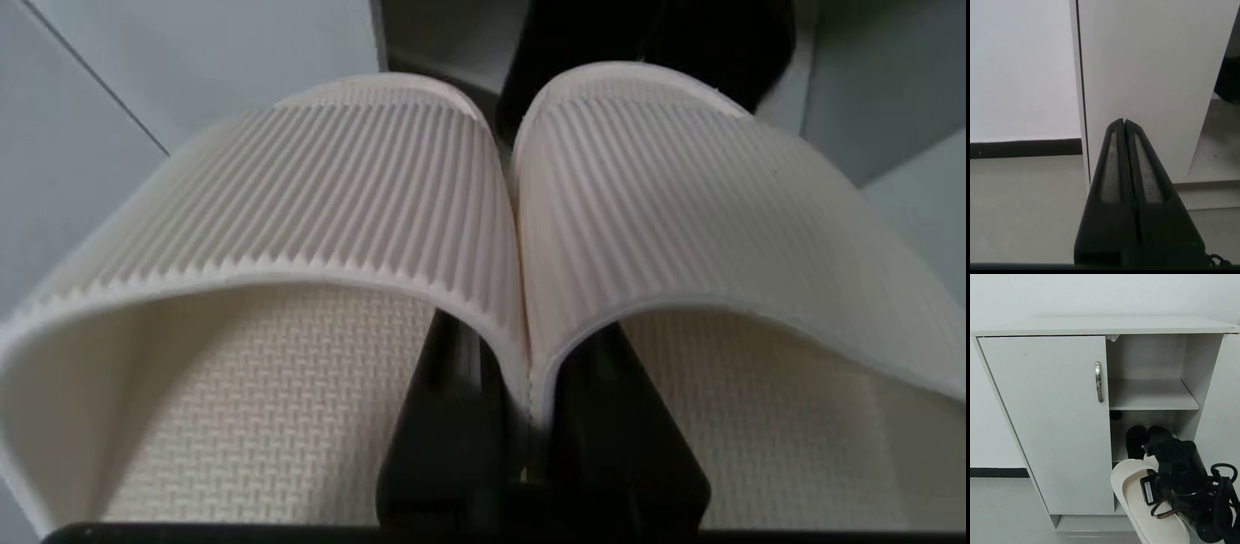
Depth reading at the spot at pixel 57,223?
Answer: About 62.7cm from the camera.
